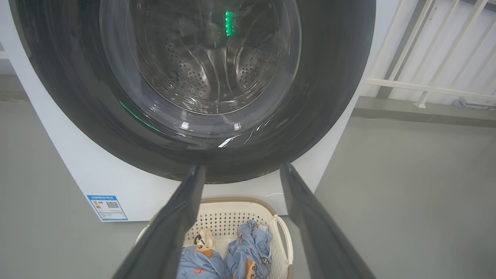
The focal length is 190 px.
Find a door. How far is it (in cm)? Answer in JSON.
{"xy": [329, 96], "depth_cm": 31.5}
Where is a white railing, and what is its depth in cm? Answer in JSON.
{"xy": [426, 89], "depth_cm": 115.8}
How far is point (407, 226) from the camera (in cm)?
59.4
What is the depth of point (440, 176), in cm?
80.0
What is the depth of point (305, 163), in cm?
45.4
